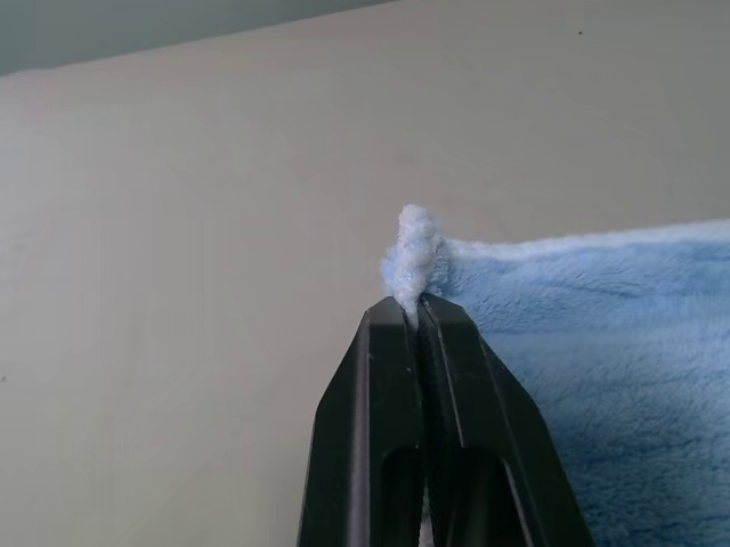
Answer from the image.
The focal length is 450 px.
Query: From this vantage point, how far off is the spot at (617, 410)?
1. 9.4 centimetres
2. 13.4 centimetres
Result: 1. 9.4 centimetres
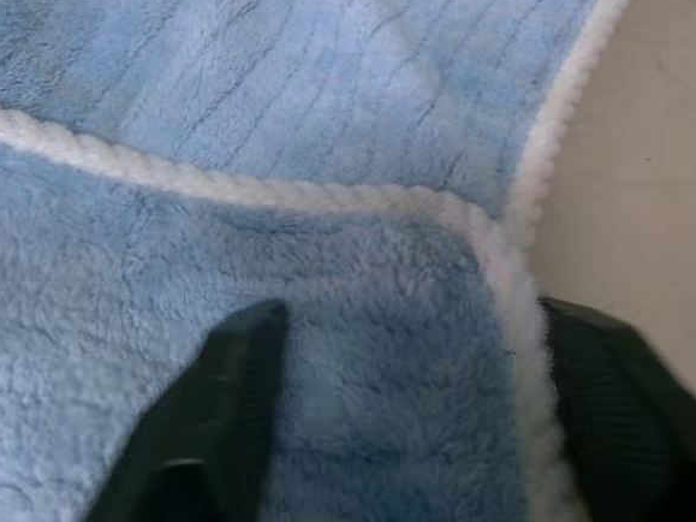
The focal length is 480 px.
Query: From this vantage point, how far off is the spot at (664, 137)?
1. 12.9 centimetres
2. 7.4 centimetres
Result: 1. 12.9 centimetres
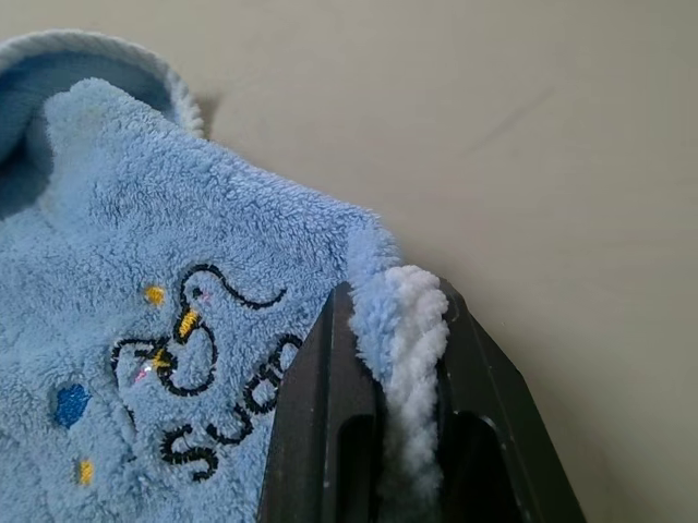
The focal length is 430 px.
Query: From this vantage point, how far off is the spot at (287, 217)?
1. 6.0 centimetres
2. 3.6 centimetres
3. 16.8 centimetres
4. 10.1 centimetres
Result: 4. 10.1 centimetres
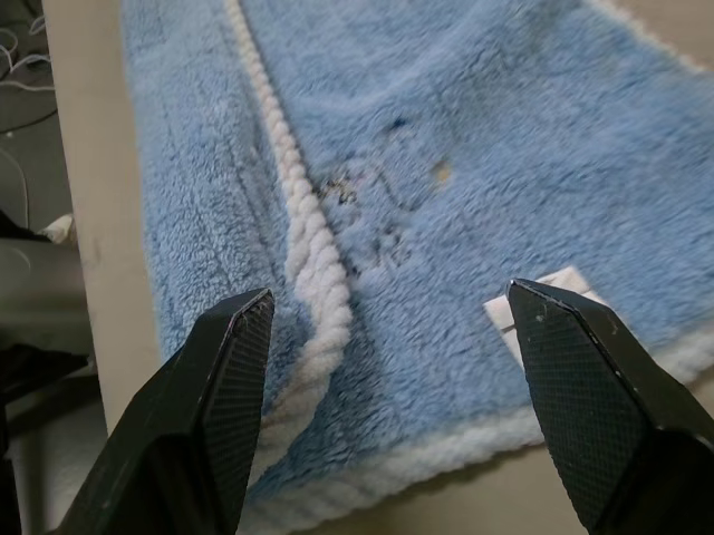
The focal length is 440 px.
Query: From this vantage point, how far off is the spot at (414, 69)?
1. 30.3 centimetres
2. 14.0 centimetres
Result: 2. 14.0 centimetres
